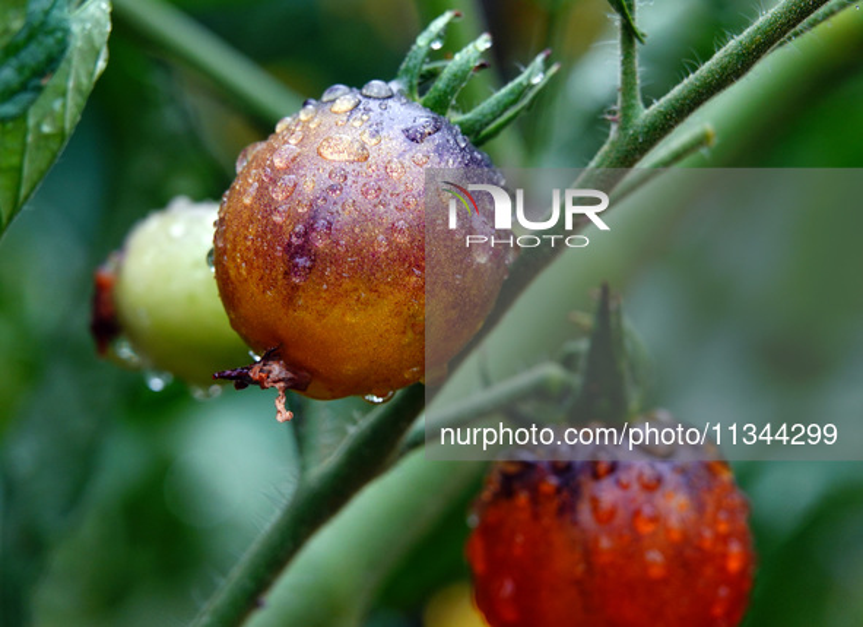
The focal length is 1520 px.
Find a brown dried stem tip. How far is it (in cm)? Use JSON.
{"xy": [269, 379], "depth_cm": 13.3}
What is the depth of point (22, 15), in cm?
13.9
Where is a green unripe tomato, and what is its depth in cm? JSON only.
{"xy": [174, 295], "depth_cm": 18.1}
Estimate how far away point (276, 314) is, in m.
0.13
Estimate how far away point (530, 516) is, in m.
0.17
